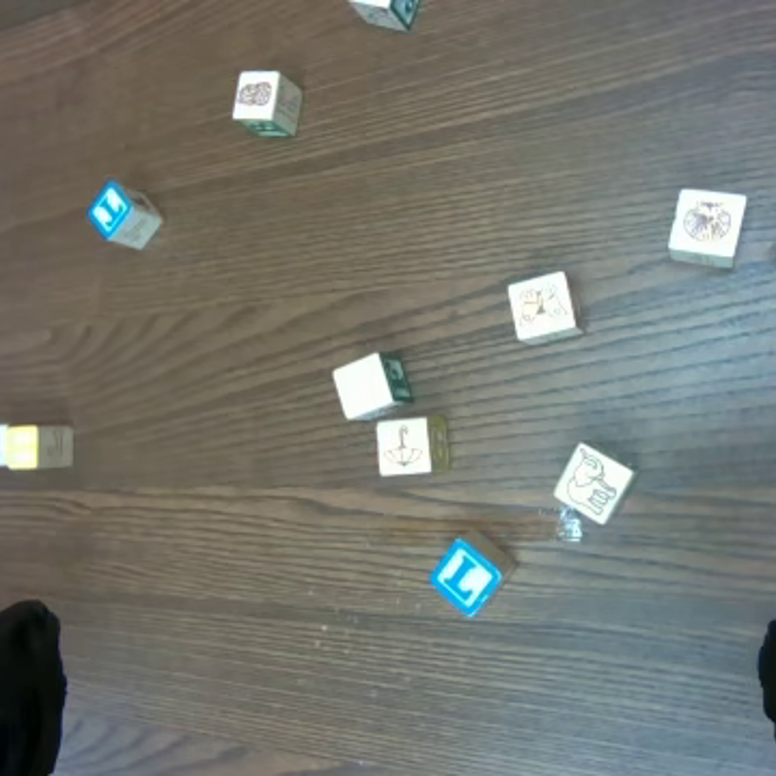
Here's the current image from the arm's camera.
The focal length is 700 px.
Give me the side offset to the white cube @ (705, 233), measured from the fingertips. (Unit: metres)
Right: 0.128 m.
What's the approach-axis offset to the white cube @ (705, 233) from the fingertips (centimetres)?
25.7 cm.
